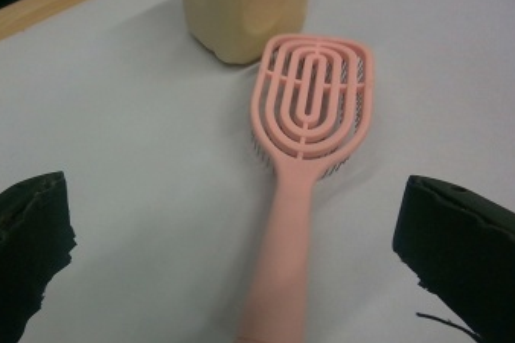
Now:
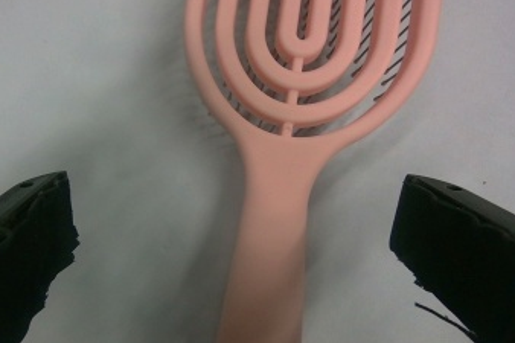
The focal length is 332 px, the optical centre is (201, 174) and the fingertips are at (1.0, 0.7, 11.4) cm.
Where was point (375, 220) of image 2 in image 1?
[361, 226]
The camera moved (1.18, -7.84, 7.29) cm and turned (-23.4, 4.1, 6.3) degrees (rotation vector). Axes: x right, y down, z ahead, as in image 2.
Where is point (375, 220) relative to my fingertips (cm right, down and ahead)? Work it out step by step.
Same point in image 1: (361, 226)
Lens distortion: small
Corrected for the turn = (361, 226) rotated by (23.4, -4.1, -6.3) degrees = (334, 72)
Parallax in y = 72 − 220 = -148 px
Pixels from centre = 72 − 174 = -102 px
Depth = (focal length × move down − pixels from centre × move ahead) ÷ parallax = (332 × (-7.84) − (-102) × 7.29) ÷ (-148) = (-2602.88 − (-743.58)) ÷ (-148) = -1859.3 ÷ (-148) = 12.6 cm
Right of the camera = (x − centre x) × depth ÷ focal length = (375 − 201) × 12.6 ÷ 332 = 6.6 cm
Down from the camera = (y − centre y) × depth ÷ focal length = (220 − 174) × 12.6 ÷ 332 = 1.7 cm
Offset = (right, down, depth) − fingertips = (6.6, 1.7, 12.6) − (1.0, 0.7, 11.4) = (5.6, 1.0, 1.2) cm
Between the fingers? no
